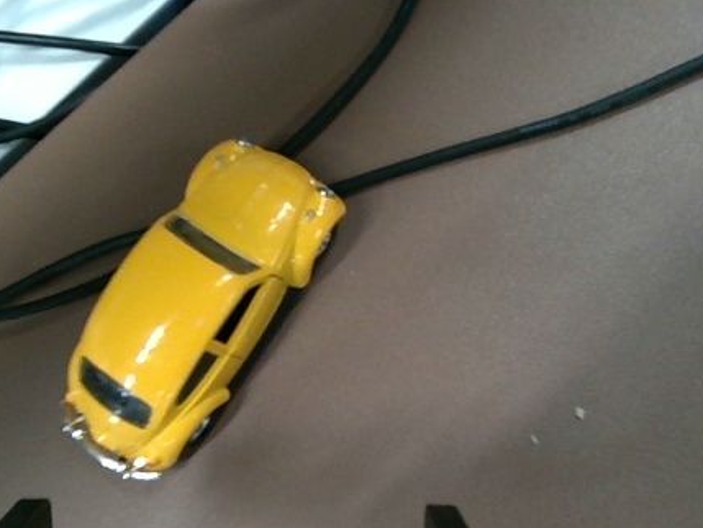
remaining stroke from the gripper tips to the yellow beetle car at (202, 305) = 1.6 centimeters
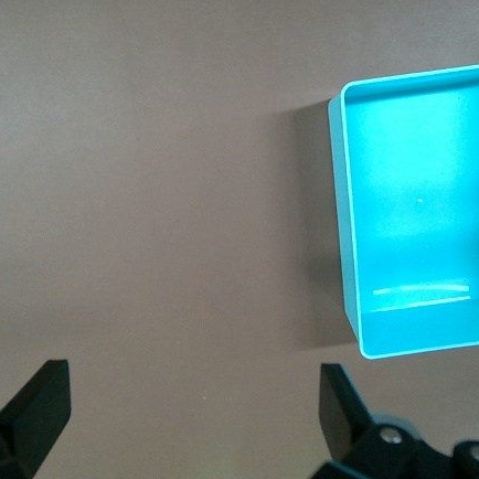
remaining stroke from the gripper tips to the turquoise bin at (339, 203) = 39.7 centimeters
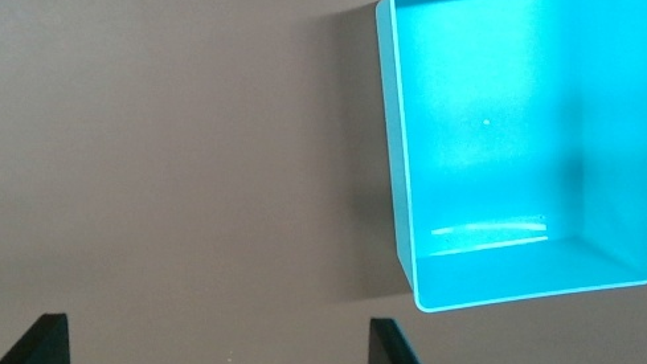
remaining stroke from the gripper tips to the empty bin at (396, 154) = 37.3 centimeters
